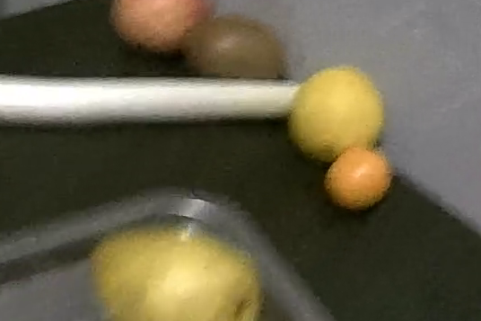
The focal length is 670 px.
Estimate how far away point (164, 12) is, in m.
0.429
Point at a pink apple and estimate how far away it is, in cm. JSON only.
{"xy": [159, 8], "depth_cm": 42.9}
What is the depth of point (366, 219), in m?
0.373
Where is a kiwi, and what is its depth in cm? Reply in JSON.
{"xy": [235, 47], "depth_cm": 40.9}
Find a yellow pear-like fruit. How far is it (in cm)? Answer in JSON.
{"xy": [176, 291], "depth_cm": 24.6}
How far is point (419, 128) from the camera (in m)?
0.393
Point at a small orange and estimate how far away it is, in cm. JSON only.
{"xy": [359, 179], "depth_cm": 35.5}
